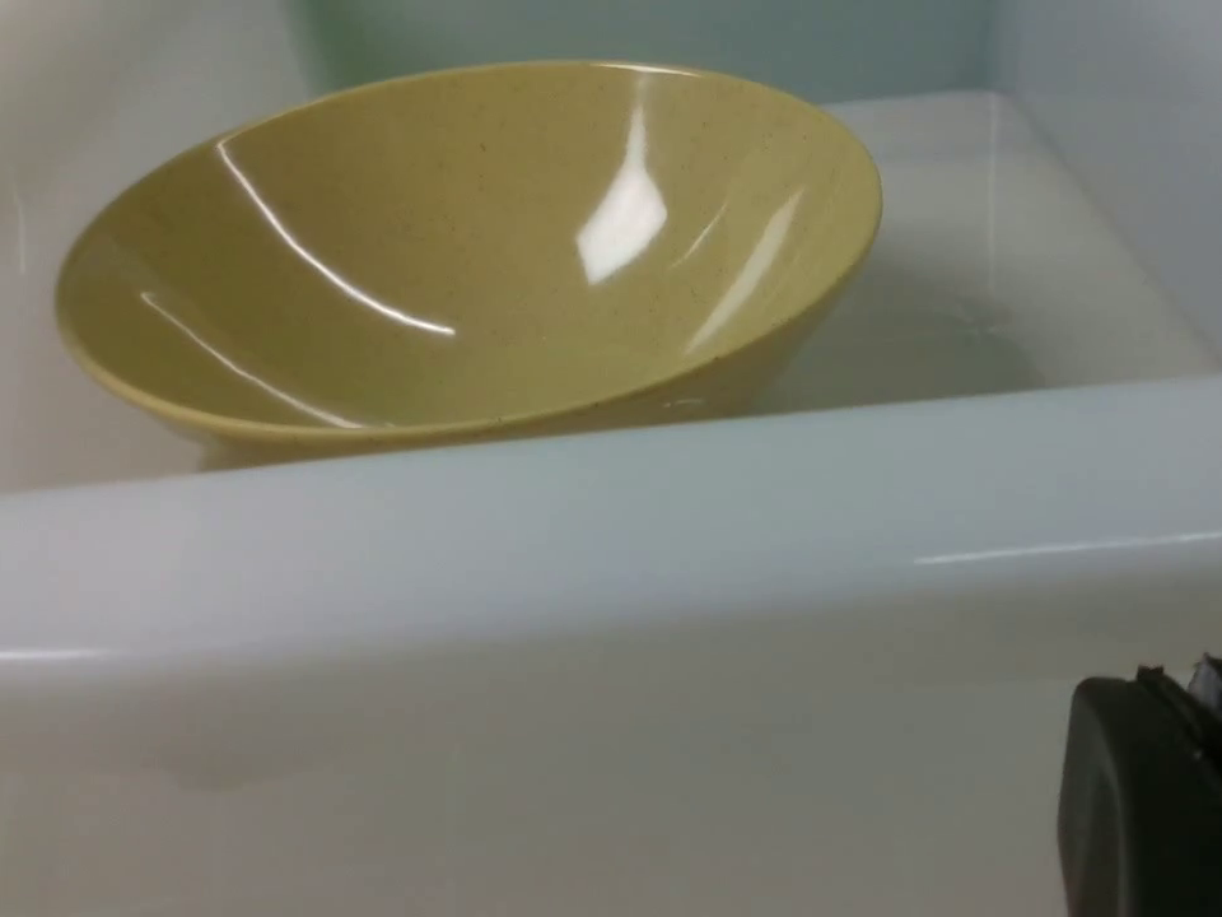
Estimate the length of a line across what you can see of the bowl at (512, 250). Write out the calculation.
Actual span ~ 21.2 cm
Opposite edges: (56, 294), (879, 215)
Span in the image = sqrt((879 - 56)**2 + (294 - 215)**2) = 827 px
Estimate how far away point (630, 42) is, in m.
0.569
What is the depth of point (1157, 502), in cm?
12.5
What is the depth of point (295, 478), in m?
0.135
